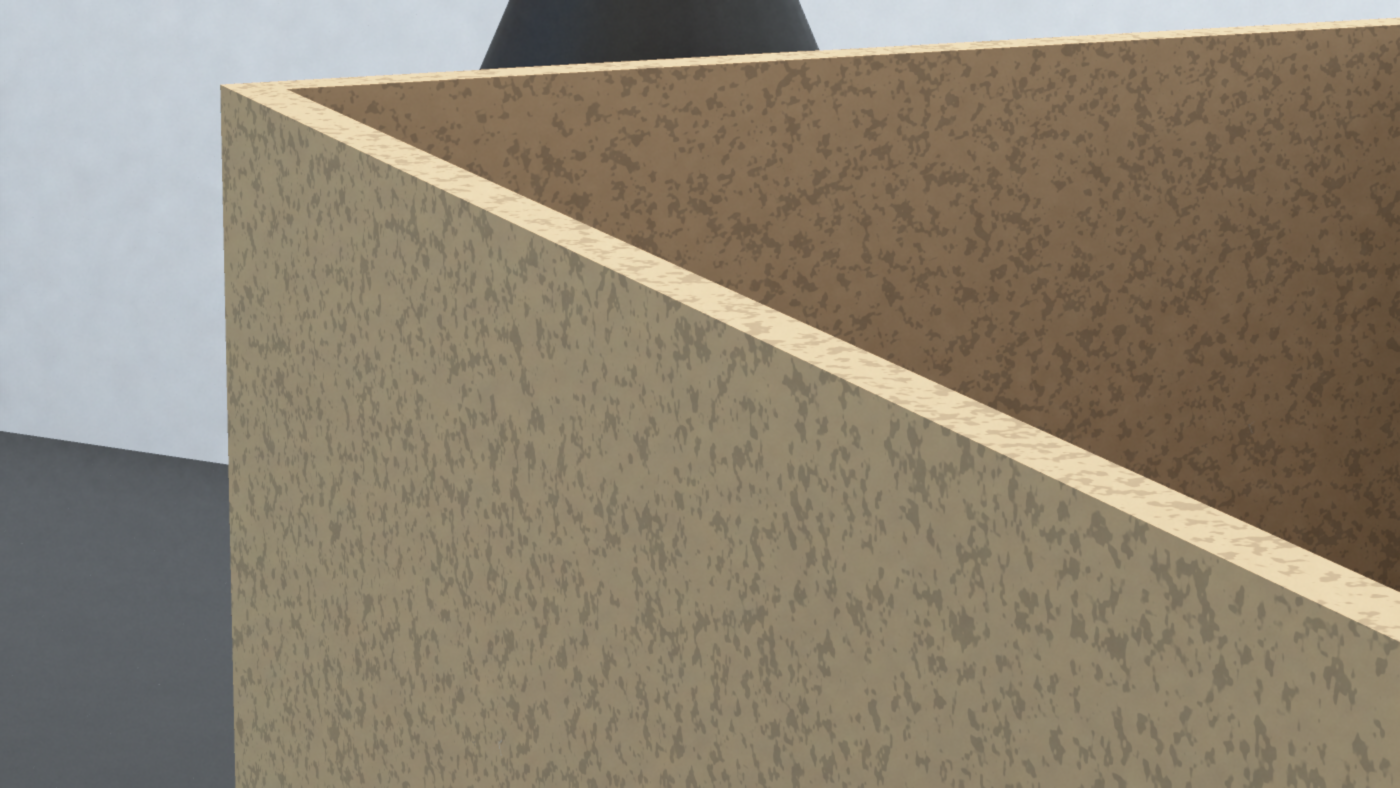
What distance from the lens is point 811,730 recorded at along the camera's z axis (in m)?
0.337

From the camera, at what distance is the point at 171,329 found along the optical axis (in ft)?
14.683

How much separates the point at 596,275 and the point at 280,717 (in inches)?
5.31

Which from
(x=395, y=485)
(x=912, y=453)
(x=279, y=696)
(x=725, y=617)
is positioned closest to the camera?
(x=912, y=453)

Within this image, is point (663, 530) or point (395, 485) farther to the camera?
point (395, 485)

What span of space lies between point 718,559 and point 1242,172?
0.718 ft

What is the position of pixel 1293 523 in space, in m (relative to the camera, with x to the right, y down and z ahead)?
(0.092, 0.020, 0.568)

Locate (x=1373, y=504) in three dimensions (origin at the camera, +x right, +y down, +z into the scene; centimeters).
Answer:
(10.6, 1.7, 57.4)

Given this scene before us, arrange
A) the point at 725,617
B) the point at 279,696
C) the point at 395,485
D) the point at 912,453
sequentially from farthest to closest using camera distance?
the point at 279,696
the point at 395,485
the point at 725,617
the point at 912,453

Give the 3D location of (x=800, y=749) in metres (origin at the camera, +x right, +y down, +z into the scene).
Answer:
(0.009, 0.033, 0.339)

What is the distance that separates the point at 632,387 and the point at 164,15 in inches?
161.09

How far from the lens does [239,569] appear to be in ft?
1.639

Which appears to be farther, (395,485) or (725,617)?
(395,485)

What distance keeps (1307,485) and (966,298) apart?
0.070m

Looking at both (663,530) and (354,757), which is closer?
(663,530)

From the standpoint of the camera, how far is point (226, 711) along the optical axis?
355.6 centimetres

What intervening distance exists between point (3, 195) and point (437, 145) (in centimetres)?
414.7

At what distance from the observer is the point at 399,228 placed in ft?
1.403

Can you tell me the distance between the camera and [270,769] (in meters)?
0.495

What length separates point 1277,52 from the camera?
1.799 feet

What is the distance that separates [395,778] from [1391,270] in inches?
7.81

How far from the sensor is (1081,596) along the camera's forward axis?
0.289 m

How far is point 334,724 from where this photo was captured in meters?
0.467
